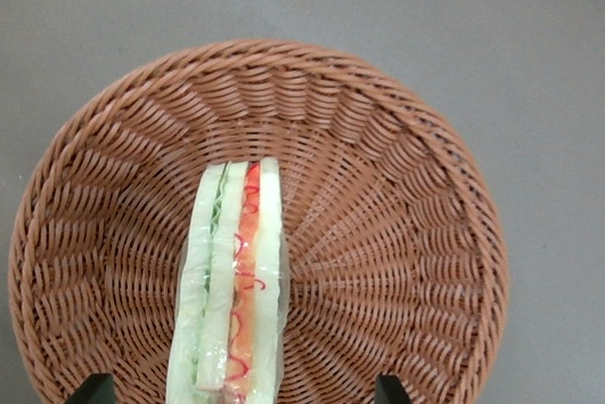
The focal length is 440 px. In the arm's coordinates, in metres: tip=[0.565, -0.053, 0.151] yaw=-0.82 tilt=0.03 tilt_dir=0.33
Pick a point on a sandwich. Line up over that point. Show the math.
Sandwich: at (232, 303)
Going straight down, the gripper lands at: (253, 342)
Error right in the picture ≈ -0.010 m
Error up in the picture ≈ 0.015 m
Picture right, in the arm's axes = (cos(yaw), sin(yaw)) = (cos(-0.82), sin(-0.82)) = (0.682, -0.731)
Picture up, in the arm's axes = (-sin(yaw), cos(yaw)) = (0.731, 0.682)
Move = error right · picture right + error up · picture up = -0.010 · (0.682, -0.731) + 0.015 · (0.731, 0.682) = (0.004, 0.018) m
New position = tip + move = (0.565, -0.053) + (0.004, 0.018) = (0.569, -0.035) m
Length of the move = √(0.004² + 0.018²) = 0.018 m
Lined up to begin with (within 0.02 m)? 0.018 < 0.02, so yes
